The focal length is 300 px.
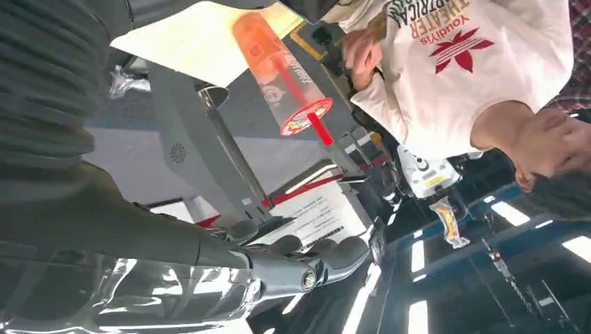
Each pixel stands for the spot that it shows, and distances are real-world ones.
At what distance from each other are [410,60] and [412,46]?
0.035 meters

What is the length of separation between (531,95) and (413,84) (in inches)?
10.16

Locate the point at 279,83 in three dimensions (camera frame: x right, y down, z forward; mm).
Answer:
(-23, -124, 432)

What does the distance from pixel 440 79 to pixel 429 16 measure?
161 millimetres

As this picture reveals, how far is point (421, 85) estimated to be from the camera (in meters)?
0.760

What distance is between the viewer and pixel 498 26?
695 millimetres

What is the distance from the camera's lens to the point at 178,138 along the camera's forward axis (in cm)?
137.1

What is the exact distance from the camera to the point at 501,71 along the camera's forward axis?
2.258ft

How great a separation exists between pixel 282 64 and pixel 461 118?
20.12 inches

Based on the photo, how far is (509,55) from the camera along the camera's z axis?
2.244ft

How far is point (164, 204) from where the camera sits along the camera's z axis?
3.180 meters

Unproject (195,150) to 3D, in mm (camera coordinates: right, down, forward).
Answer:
(-445, -83, 1334)

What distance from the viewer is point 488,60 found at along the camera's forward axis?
697 millimetres

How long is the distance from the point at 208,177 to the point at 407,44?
93.9 centimetres

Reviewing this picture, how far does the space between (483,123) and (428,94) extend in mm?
142

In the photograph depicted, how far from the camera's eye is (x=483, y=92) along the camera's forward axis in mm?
702

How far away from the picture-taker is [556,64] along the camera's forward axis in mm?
688

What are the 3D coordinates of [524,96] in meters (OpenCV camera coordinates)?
(0.519, -0.166, 0.678)
